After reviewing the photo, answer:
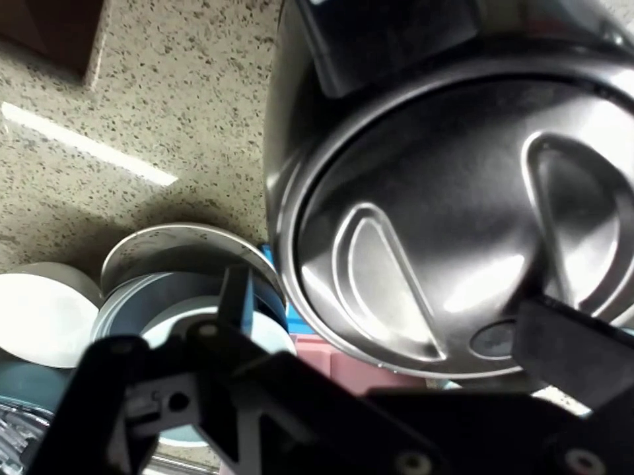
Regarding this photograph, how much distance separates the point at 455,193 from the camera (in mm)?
128

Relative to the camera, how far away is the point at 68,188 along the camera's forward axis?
0.417 m

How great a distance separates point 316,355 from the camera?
520 millimetres

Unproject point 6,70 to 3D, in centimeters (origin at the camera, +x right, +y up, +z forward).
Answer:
(-23.3, 12.6, 35.5)

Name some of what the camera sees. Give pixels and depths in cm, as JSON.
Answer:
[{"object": "round metallic lid", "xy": [438, 198], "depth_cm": 13.0}]

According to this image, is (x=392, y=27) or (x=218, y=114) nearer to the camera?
(x=392, y=27)

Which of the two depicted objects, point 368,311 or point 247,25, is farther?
point 247,25

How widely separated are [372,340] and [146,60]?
0.287 meters

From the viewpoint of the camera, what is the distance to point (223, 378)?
0.099 metres

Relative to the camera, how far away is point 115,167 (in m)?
0.405

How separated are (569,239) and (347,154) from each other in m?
0.066

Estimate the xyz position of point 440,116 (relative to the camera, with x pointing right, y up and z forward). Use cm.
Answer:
(2.9, 2.9, 11.8)

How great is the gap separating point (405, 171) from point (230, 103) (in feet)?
0.895

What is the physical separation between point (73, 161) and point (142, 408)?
360 mm

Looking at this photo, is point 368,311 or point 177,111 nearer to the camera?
point 368,311

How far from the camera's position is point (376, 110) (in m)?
0.119

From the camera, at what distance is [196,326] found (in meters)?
0.115

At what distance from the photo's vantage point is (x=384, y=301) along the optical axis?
15.3 cm
